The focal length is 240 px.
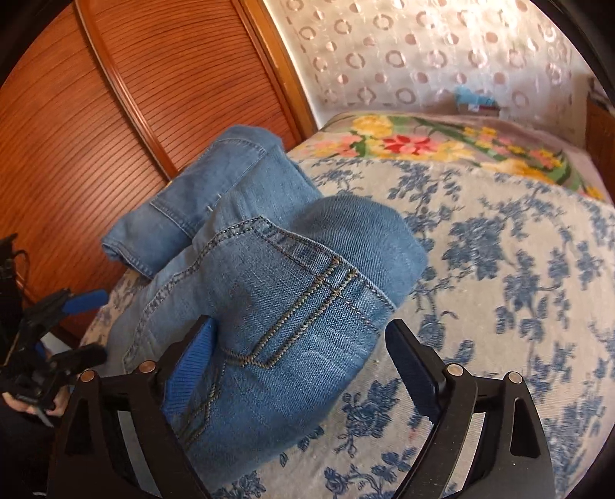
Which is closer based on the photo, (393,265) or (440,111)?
(393,265)

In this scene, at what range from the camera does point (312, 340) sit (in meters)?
0.082

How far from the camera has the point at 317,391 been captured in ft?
0.262

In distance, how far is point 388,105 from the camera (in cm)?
151.7

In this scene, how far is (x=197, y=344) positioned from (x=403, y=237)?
3.80 inches

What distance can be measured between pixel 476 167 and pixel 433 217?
0.308 ft

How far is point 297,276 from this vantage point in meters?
0.092

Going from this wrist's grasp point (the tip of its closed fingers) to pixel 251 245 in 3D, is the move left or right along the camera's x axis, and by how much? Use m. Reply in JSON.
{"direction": "left", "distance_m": 0.025}

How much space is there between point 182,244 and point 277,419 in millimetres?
224

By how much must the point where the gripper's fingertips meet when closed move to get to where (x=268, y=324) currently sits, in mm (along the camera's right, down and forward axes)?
(-13, -10, -43)

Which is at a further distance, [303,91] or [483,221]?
[303,91]

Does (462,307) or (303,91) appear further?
(303,91)

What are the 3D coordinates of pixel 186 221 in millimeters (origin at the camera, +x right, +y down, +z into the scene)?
(-129, -37, 243)

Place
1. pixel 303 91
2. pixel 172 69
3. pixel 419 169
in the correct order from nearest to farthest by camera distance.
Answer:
pixel 419 169 → pixel 172 69 → pixel 303 91

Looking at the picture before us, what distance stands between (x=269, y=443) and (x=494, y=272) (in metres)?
0.164

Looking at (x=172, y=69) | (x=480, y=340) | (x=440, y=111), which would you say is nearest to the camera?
(x=480, y=340)

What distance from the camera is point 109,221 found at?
59.8 cm

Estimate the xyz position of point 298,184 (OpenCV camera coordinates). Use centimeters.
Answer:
(-0.2, -4.3, 14.1)

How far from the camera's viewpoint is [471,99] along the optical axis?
40.23 inches

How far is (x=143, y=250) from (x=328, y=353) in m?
0.240

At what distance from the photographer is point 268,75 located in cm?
90.1

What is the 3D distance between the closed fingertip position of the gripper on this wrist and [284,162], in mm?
98

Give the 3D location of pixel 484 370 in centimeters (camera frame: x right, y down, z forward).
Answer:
(10.0, 6.3, 8.9)

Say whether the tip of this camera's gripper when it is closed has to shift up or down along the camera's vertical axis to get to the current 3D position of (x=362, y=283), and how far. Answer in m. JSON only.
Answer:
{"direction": "up", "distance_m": 0.026}

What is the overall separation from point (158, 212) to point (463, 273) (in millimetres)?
318

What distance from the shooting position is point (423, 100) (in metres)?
1.317

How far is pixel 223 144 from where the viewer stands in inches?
11.72
